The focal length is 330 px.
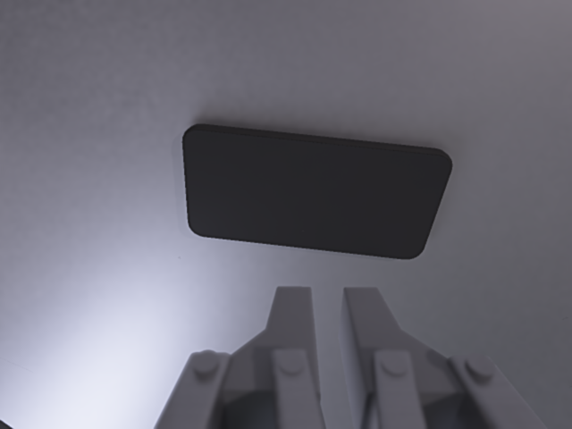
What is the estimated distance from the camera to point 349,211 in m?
0.20

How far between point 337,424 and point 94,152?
0.32 meters

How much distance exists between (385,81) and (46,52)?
0.589 feet

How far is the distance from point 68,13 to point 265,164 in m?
0.12

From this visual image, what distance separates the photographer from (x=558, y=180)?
0.19 meters

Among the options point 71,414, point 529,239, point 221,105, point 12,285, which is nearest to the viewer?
point 221,105

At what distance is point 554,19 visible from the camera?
153 millimetres

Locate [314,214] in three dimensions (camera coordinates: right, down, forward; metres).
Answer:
(0.017, 0.000, 0.202)

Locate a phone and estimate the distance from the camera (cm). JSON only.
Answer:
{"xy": [312, 190], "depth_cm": 19.5}

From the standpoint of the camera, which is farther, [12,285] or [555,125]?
[12,285]

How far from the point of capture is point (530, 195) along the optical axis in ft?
0.64

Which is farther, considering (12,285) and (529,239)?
(12,285)

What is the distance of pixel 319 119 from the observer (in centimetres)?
18.3

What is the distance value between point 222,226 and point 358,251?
0.09 m

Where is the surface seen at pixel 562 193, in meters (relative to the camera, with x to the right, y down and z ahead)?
(0.161, -0.012, 0.193)

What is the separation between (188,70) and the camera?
0.18 meters

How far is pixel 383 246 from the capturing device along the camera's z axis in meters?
0.21

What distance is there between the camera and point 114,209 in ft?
0.73
